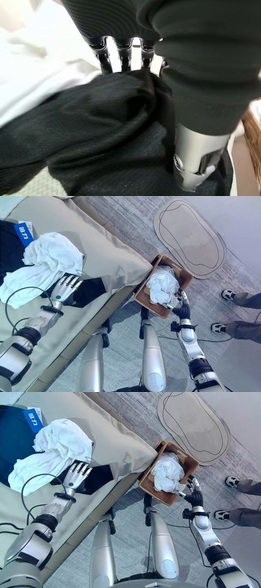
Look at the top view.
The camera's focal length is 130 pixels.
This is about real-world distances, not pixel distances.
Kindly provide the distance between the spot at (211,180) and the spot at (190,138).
I get 0.06 meters.
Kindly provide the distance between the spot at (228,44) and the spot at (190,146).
I get 0.05 meters.
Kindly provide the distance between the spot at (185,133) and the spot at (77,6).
I get 0.08 meters.
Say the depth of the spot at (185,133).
It's 0.06 meters away.
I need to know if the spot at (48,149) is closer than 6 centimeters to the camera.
no
